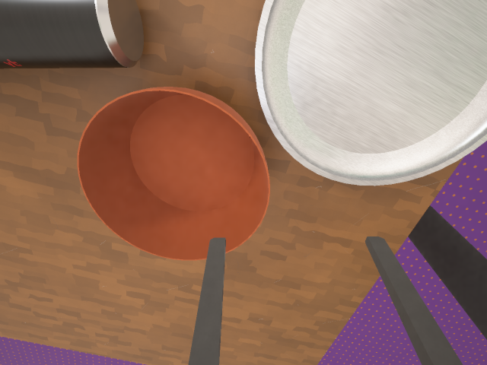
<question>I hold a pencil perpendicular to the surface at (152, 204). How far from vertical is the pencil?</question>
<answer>Approximately 71°</answer>
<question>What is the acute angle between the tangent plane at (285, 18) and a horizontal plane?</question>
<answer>Approximately 21°</answer>
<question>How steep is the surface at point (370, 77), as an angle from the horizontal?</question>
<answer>Approximately 0°</answer>
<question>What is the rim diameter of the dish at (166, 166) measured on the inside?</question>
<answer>Approximately 5 inches</answer>
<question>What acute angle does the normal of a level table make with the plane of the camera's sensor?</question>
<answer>Approximately 62°</answer>
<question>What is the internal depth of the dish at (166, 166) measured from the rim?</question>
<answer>Approximately 2 inches</answer>
